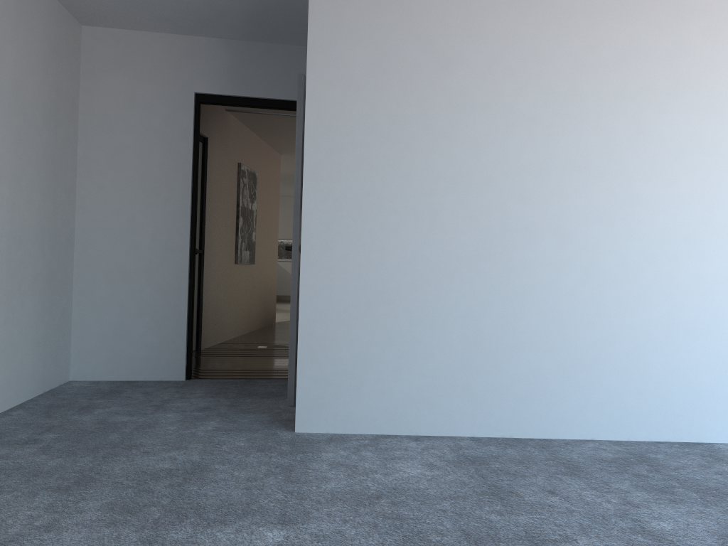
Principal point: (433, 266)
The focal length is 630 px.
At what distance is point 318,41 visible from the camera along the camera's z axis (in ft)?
10.6

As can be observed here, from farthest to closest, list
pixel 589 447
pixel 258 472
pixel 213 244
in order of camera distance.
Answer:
1. pixel 213 244
2. pixel 589 447
3. pixel 258 472

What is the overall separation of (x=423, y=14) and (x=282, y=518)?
2.48 metres

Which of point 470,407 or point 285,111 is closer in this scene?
point 470,407

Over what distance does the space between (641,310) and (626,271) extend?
0.71 ft

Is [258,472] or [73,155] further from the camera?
[73,155]

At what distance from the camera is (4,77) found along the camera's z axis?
3355 millimetres

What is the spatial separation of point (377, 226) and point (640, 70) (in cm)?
160

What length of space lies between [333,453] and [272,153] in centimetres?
667

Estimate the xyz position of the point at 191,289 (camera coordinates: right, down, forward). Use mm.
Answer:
(-1759, 167, 4561)

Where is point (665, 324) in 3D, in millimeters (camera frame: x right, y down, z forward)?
(1218, 302, 3270)

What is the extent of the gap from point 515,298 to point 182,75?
301cm

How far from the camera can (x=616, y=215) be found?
327 centimetres

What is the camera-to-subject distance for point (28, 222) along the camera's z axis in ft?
12.1

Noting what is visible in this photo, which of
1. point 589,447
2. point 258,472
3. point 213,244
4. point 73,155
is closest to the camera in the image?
point 258,472

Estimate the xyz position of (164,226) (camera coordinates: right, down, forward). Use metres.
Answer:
(-1.93, -0.29, 4.50)

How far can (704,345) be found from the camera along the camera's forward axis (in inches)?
129

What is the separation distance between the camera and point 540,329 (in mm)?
3252

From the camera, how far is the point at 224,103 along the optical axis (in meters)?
4.60

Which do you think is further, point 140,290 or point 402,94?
point 140,290

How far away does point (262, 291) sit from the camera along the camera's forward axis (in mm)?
8497

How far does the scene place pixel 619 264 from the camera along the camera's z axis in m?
3.27

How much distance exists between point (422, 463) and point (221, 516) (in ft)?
3.05
